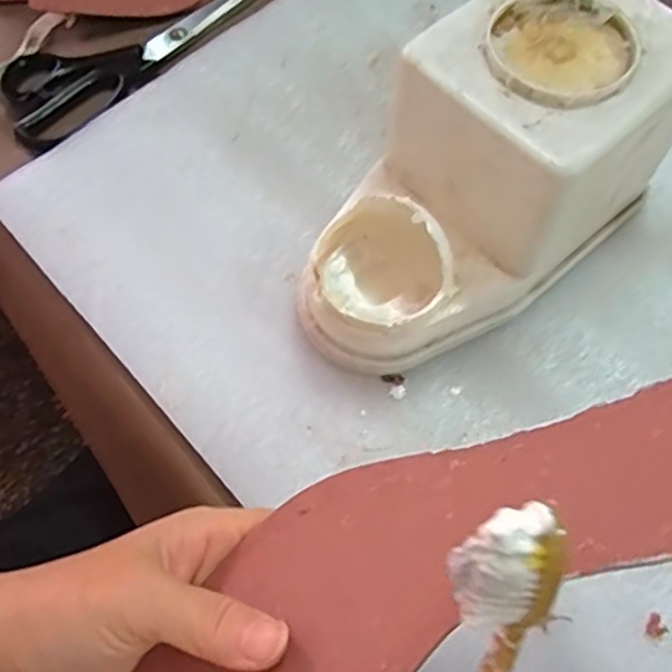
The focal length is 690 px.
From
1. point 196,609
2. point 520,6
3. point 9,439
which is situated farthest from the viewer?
point 9,439

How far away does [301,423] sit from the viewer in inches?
13.60

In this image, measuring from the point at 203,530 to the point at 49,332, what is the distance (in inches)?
6.73

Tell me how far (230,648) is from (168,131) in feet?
0.967

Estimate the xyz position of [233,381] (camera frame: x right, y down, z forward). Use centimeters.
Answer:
(-5.2, 2.3, 35.1)

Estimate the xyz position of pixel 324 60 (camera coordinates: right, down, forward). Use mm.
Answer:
(-8, -176, 431)

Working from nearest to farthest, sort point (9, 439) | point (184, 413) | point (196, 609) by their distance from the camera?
1. point (196, 609)
2. point (184, 413)
3. point (9, 439)

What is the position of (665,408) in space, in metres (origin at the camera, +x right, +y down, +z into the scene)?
(0.098, 0.021, 0.210)

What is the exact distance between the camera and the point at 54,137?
41.8cm

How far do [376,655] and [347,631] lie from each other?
0.012 metres

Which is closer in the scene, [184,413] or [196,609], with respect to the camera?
[196,609]

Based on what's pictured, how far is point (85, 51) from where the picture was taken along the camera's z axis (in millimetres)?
451

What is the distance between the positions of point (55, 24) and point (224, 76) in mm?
134

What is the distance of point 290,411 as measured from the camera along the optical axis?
34.7 cm

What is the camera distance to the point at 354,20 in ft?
1.457

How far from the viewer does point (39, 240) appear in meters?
0.382

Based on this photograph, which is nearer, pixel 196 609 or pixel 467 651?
pixel 196 609

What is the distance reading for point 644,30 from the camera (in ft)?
0.974

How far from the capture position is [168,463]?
0.363m

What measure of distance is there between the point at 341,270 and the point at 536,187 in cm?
10.9

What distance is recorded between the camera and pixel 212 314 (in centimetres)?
36.6

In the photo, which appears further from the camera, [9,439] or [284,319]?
[9,439]

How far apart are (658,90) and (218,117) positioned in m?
0.244
